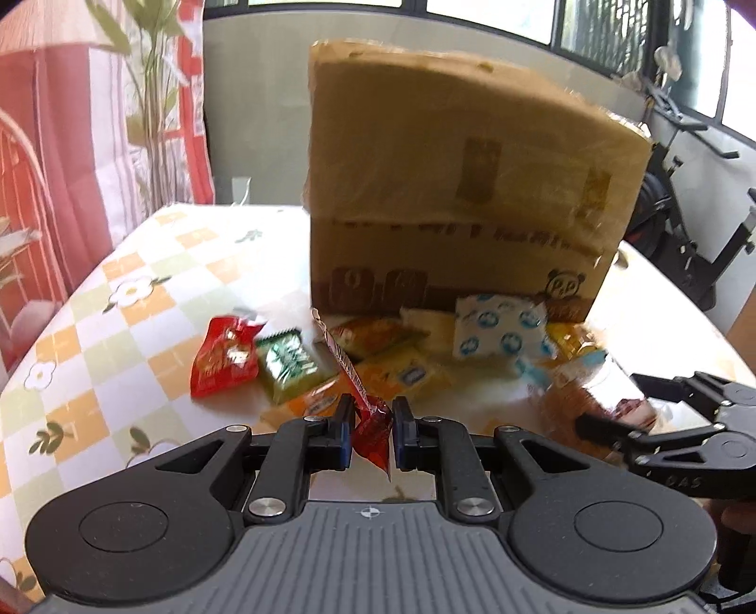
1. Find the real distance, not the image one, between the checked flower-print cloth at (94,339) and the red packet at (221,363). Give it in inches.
The Euclidean distance from the checked flower-print cloth at (94,339) to the red packet at (221,363) measures 6.1 in.
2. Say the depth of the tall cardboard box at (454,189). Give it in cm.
The depth of the tall cardboard box at (454,189) is 24.2 cm.
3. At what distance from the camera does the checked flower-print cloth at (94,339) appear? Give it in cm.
The range from the camera to the checked flower-print cloth at (94,339) is 26.1 cm.
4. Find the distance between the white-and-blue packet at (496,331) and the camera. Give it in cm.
The estimated depth of the white-and-blue packet at (496,331) from the camera is 25.3 cm.
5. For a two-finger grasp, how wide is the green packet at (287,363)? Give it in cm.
The width of the green packet at (287,363) is 3.9 cm.
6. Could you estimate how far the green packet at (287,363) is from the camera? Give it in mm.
The range from the camera to the green packet at (287,363) is 247 mm.
